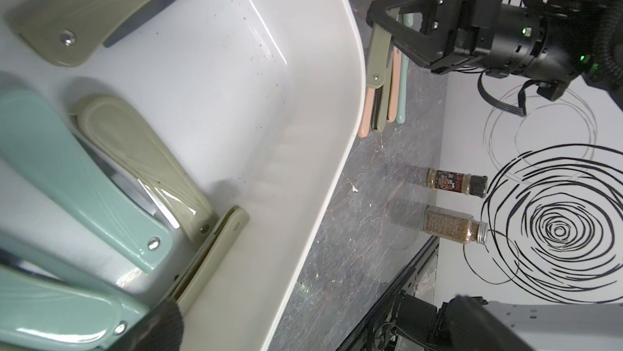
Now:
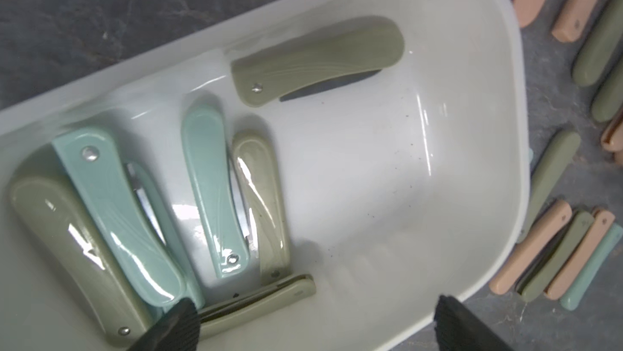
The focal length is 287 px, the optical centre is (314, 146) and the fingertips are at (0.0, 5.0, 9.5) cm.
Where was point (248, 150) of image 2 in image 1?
[103, 117]
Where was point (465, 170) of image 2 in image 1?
[313, 45]
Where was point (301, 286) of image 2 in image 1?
[236, 218]
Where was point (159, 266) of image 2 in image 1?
[73, 305]
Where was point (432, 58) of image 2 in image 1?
out of view
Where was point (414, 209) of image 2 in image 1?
[288, 102]
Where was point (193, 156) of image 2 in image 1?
[30, 161]
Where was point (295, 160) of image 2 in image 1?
[158, 108]
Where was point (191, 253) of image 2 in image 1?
[99, 272]
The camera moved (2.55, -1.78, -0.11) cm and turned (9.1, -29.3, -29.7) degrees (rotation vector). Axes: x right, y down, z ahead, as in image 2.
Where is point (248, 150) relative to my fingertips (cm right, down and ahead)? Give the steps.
Match in image 1: (103, 117)
Lens distortion: small
With the camera's turn undone = (103, 117) rotated by (-9.1, 29.3, 29.7) degrees = (297, 115)
Disparity in x = 297 - 248 = 49 px
Pixels from centre = 297 - 314 = -17 px
Depth = (focal length · move right - pixels from centre · move ahead) / disparity = (287 · 2.55 - (-17) · (-0.11)) / 49 = (731.85 - 1.87) / 49 = 729.98 / 49 = 14.9 cm
Right of the camera = (x - centre x) · depth / focal length = (248 - 314) · 14.9 / 287 = -3.4 cm
Down from the camera = (y - centre y) · depth / focal length = (150 - 146) · 14.9 / 287 = 0.2 cm
Offset = (right, down, depth) - fingertips = (-3.4, 0.2, 14.9) - (0.0, 5.0, 9.5) = (-3.4, -4.8, 5.4) cm
Between the fingers? no
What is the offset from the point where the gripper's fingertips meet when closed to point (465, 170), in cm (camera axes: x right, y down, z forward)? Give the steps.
Match in image 1: (313, 45)
Lens distortion: small, but non-square pixels can throw off triangulation
Estimated depth ≈ 18.0 cm
Right of the camera = (x - centre x) · depth / focal length = (465 - 314) · 18.0 / 287 = 9.5 cm
Down from the camera = (y - centre y) · depth / focal length = (170 - 146) · 18.0 / 287 = 1.5 cm
Offset = (right, down, depth) - fingertips = (9.5, 1.5, 18.0) - (0.0, 5.0, 9.5) = (9.5, -3.5, 8.5) cm
Between the fingers? no
